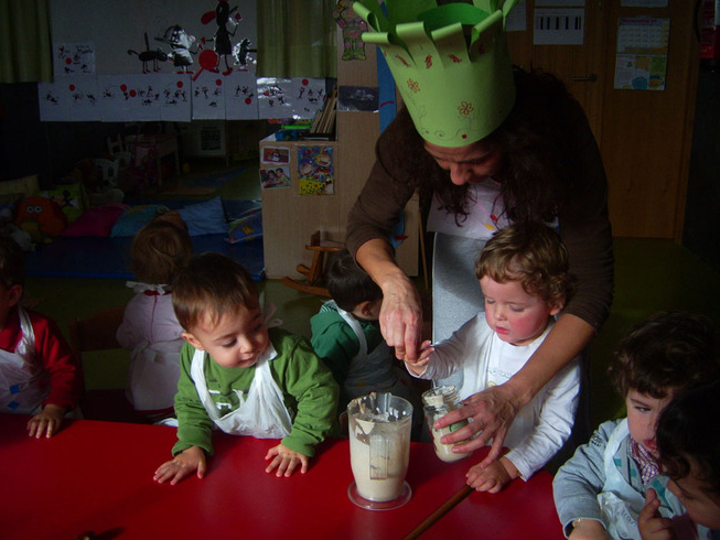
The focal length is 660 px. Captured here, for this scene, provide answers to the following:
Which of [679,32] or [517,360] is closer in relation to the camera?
[517,360]

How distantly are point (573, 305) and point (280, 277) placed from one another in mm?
3201

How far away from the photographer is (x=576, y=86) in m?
4.88

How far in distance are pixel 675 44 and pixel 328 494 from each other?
4783 millimetres

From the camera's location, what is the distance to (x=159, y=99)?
505 cm

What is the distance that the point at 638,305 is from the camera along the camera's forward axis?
379 centimetres

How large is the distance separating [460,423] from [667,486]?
34 centimetres

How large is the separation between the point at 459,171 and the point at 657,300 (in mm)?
3059

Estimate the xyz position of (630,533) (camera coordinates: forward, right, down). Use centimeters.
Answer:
(110, 45, 44)

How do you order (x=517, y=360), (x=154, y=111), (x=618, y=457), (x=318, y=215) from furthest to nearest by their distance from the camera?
(x=154, y=111) → (x=318, y=215) → (x=517, y=360) → (x=618, y=457)

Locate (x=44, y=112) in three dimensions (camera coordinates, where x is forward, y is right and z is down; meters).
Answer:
(5.20, -2.47, -1.23)

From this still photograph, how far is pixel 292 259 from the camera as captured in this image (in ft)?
14.2

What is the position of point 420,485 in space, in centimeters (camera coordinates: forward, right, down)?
(108, 10, 35)

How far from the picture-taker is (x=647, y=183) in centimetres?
507

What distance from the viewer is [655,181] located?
5.06 meters

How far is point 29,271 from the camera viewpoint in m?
4.27

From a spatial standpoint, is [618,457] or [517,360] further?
[517,360]

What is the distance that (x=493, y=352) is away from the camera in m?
1.44

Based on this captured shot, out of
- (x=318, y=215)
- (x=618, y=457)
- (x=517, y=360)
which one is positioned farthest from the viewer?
(x=318, y=215)

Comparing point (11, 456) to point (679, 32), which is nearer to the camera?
point (11, 456)

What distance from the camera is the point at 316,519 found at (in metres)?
0.99

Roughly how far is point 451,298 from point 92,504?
3.23ft

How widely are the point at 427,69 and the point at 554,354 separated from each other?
1.86ft
